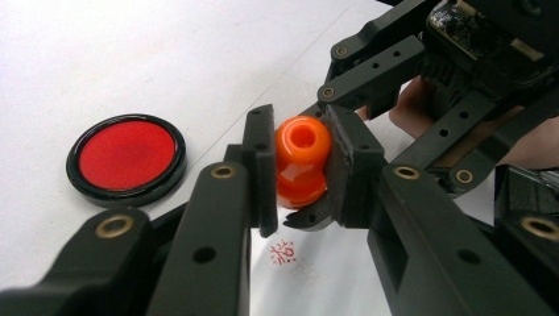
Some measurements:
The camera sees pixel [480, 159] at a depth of 10.1 centimetres.
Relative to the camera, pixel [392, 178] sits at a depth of 7.4 centimetres.
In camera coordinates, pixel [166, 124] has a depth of 19.7 centimetres.
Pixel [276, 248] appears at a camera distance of 16.8 centimetres.
